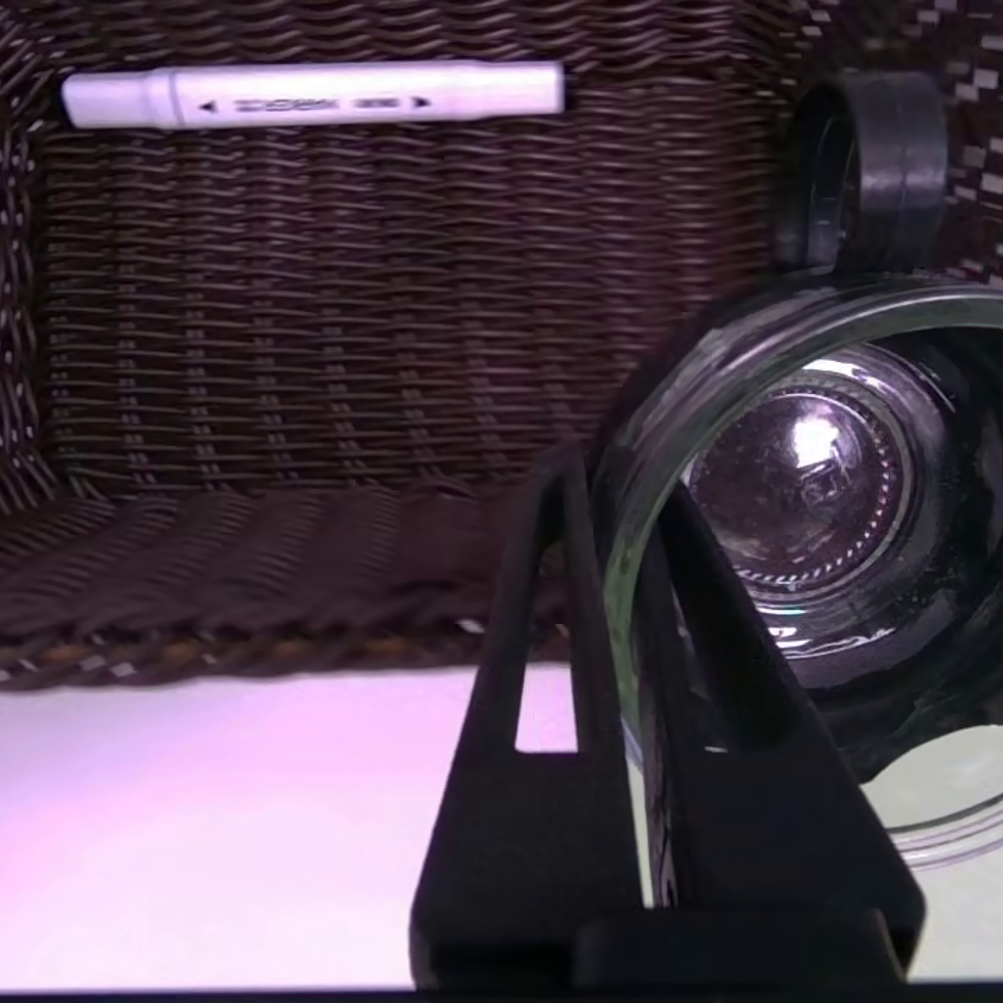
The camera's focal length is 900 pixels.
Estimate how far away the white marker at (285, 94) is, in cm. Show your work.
Physical size ≈ 15.2 cm
Endpoints: (63, 102), (564, 86)
Apparent size = sqrt((564 - 63)^2 + (102 - 86)^2) = 501 px
Depth = focal length * physical size / apparent size = 900 * 15.2 / 501 = 27.3 cm
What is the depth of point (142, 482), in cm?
27.3
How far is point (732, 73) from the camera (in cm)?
28.4
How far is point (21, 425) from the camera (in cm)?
26.7
